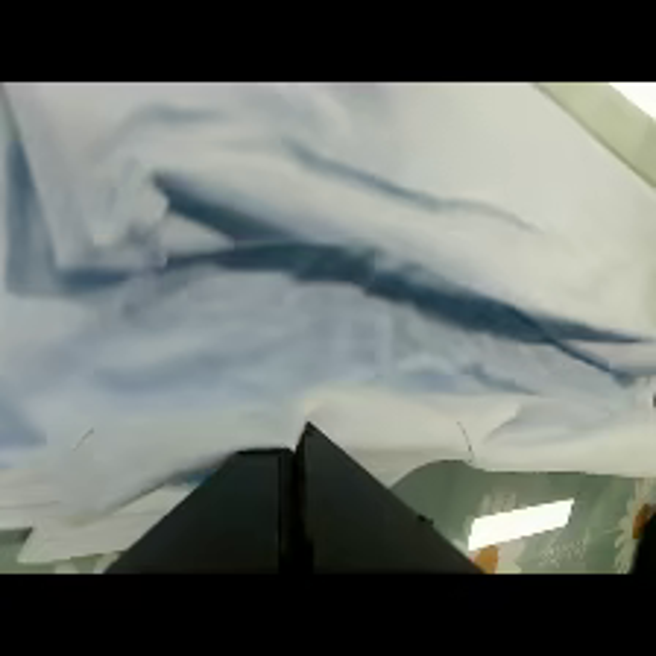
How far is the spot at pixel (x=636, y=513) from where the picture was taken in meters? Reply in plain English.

Maybe 0.68 metres.

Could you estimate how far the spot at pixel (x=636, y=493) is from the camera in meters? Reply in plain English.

Roughly 0.67 metres from the viewpoint.

